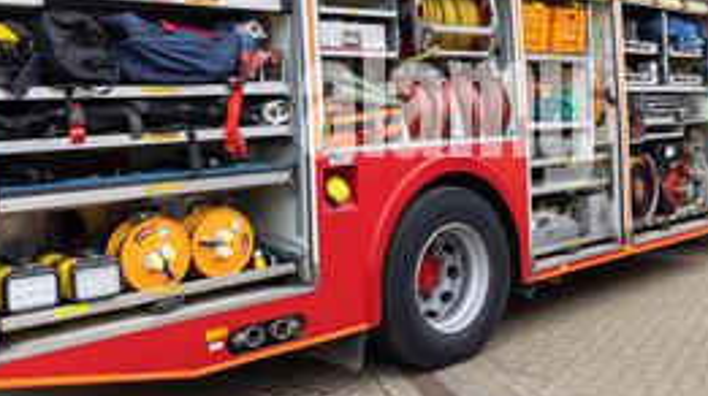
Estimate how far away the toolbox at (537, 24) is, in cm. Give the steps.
Edges: (537, 1), (537, 53)
Actual span ≈ 34.9 cm
Apparent span = 53 - 1 = 52 px
Focal length ≈ 840 px
Depth = focal length · actual span / apparent span = 840 · 34.9 / 52 = 563.8 cm
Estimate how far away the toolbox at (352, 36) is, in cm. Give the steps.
Edges: (318, 36), (387, 37)
Actual span ≈ 36.1 cm
Apparent span = √((387 - 318)² + (37 - 36)²) = 69 px
Depth = focal length · actual span / apparent span = 840 · 36.1 / 69 = 439.5 cm
